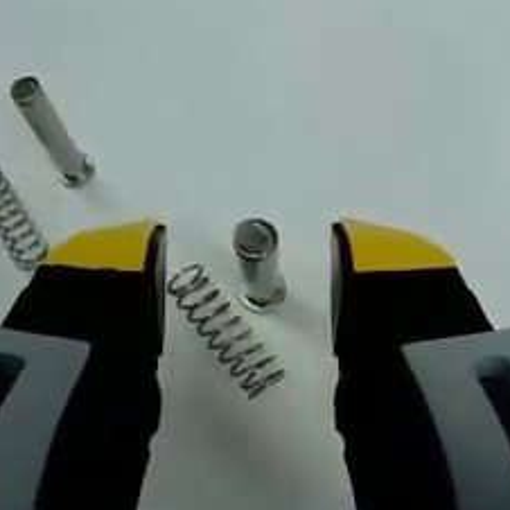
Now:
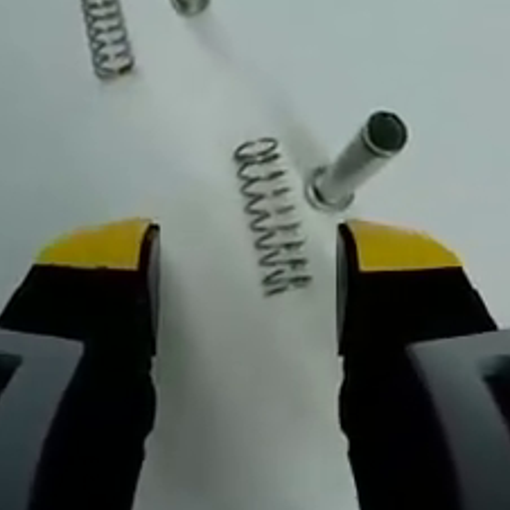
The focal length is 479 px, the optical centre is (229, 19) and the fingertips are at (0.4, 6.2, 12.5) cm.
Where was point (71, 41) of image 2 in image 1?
out of view
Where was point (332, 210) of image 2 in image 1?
[271, 308]
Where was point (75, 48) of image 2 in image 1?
out of view
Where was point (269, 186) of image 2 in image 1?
[210, 307]
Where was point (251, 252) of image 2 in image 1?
[220, 367]
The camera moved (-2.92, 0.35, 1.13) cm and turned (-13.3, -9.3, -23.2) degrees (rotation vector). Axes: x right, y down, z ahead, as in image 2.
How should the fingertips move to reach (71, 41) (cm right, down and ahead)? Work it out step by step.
In image 1: out of view, so can't triangulate
Depth by eye ≈ 18.2 cm
Right of the camera ≈ -6.3 cm
Down from the camera ≈ 0.9 cm
From the fingertips = (right, down, depth) - fingertips = (-6.3, 0.9, 18.2) - (0.4, 6.2, 12.5) = (-6.7, -5.3, 5.7) cm
Would closing now pinch that exact spot? no
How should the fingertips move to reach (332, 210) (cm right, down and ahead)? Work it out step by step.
In image 1: (271, 308)
Lens distortion: too large to triangulate
Depth by eye ≈ 15.0 cm
Right of the camera ≈ 3.5 cm
Down from the camera ≈ 6.5 cm
From the fingertips = (right, down, depth) - fingertips = (3.5, 6.5, 15.0) - (0.4, 6.2, 12.5) = (3.1, 0.3, 2.5) cm
Would closing now pinch that exact spot? no
